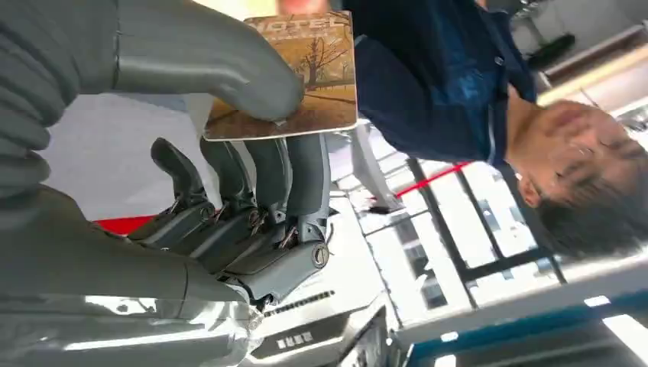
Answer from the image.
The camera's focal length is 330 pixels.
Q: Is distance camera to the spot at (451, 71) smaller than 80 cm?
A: yes
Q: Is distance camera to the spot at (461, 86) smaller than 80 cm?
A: yes
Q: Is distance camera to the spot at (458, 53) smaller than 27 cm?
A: no
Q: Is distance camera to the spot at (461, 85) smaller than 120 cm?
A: yes
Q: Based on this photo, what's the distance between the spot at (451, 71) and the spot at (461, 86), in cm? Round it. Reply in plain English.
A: distance from the spot at (451, 71) to the spot at (461, 86) is roughly 3 cm
